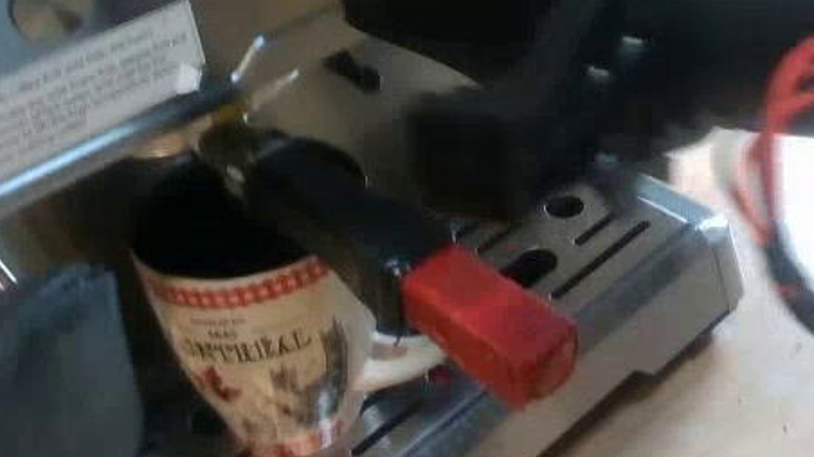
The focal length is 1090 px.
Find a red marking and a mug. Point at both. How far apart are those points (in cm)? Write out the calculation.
Red marking: at (510, 339), depth: about 26.5 cm
Mug: at (278, 344), depth: about 36.2 cm
Offset in the image plane: about 8.2 cm
Depth offset = 36.2 - 26.5 = 9.7 cm
Straight-line distance = sqrt(offset in the image plane^2 + depth offset^2) = sqrt(8.2^2 + 9.7^2) = 12.7 cm
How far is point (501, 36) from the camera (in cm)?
23.3
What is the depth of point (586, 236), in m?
0.501
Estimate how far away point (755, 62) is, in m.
0.209
